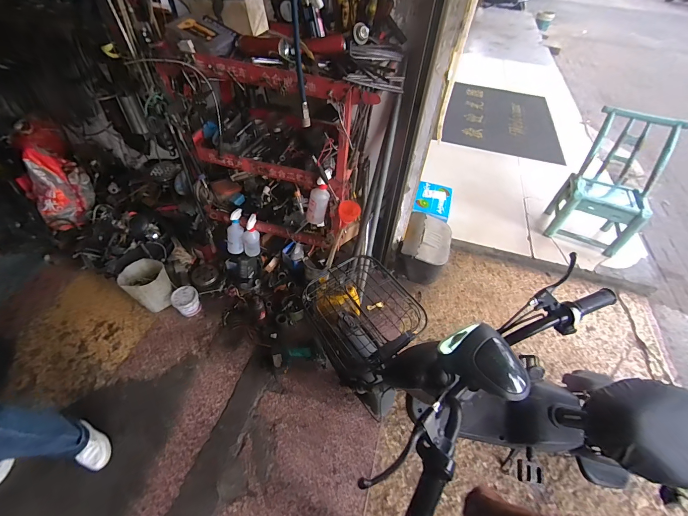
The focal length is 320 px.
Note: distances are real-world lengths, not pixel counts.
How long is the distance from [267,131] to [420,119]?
61.8cm

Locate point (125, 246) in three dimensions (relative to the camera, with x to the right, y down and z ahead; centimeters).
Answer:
(-104.1, -5.4, 151.4)

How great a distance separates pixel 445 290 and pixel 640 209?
1.06 meters

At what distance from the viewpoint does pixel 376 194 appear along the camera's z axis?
1.34 m

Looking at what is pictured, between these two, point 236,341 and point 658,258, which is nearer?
point 236,341

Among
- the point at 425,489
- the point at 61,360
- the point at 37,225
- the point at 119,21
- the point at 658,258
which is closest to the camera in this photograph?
the point at 425,489

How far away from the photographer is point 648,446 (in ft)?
2.45

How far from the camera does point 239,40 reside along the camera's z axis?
1.02 m

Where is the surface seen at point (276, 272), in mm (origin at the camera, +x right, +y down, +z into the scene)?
(-347, 75, 1632)

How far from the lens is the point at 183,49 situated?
0.96 metres

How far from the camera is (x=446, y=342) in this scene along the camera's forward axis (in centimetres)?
65.0

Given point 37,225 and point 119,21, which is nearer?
point 119,21

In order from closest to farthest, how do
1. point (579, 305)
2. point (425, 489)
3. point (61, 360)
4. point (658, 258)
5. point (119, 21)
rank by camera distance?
point (425, 489), point (579, 305), point (119, 21), point (61, 360), point (658, 258)

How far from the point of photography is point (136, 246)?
4.935ft

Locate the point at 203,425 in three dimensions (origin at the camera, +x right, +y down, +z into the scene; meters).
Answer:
(-0.544, 0.647, 1.229)

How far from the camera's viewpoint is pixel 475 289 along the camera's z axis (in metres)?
1.73

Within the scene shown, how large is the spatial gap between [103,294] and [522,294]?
213.8 cm

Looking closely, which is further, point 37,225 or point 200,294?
point 37,225

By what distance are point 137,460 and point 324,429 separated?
0.68 metres

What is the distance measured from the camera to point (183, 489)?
1094mm

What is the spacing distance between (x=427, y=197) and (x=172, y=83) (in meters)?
1.35

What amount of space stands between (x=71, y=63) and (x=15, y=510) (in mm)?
1848

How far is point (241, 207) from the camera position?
1421mm
